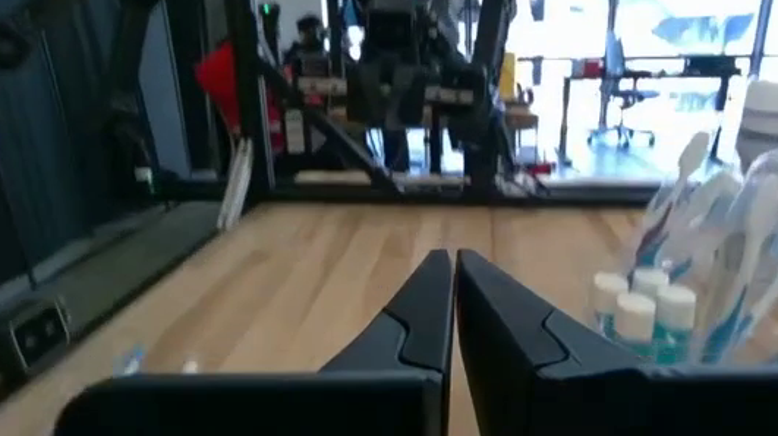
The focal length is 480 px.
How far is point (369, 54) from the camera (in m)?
0.457
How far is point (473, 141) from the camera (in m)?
0.731
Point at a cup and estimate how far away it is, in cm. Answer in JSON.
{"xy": [683, 299], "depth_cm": 28.8}
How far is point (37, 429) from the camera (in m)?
0.324
